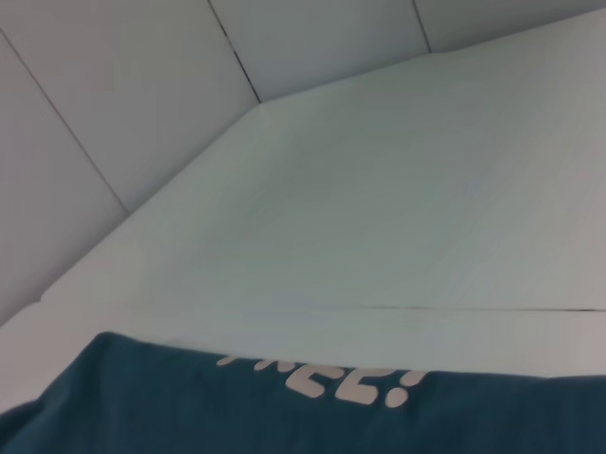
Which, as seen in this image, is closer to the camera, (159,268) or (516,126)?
(516,126)

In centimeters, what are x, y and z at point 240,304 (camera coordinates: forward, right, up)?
(54.1, -6.5, -7.1)

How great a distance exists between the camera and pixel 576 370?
319 mm

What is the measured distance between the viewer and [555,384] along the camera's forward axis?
317mm

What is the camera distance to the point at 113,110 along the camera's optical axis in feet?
3.091

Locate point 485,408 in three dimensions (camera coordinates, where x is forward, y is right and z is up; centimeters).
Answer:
(32.4, 9.9, -10.0)

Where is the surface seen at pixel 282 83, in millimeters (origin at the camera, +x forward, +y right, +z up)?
(1112, -51, 283)

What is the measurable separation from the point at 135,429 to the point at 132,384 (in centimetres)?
6.6

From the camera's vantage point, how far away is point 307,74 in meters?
1.070

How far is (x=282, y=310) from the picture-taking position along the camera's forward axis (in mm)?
499

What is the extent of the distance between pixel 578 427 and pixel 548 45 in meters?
0.578

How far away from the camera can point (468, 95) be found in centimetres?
71.9

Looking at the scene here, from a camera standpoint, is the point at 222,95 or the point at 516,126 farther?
the point at 222,95

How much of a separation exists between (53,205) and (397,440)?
702 millimetres

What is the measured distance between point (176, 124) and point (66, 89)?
0.202 m

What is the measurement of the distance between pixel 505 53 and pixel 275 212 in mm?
386

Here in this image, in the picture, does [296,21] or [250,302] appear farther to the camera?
[296,21]

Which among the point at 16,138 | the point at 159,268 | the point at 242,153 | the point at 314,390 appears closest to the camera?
the point at 314,390

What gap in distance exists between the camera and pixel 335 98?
0.960 meters

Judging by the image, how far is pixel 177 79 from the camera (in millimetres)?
1037

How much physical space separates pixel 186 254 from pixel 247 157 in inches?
10.51

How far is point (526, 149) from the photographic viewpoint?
543mm

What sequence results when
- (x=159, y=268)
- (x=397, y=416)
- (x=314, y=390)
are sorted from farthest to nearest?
(x=159, y=268)
(x=314, y=390)
(x=397, y=416)
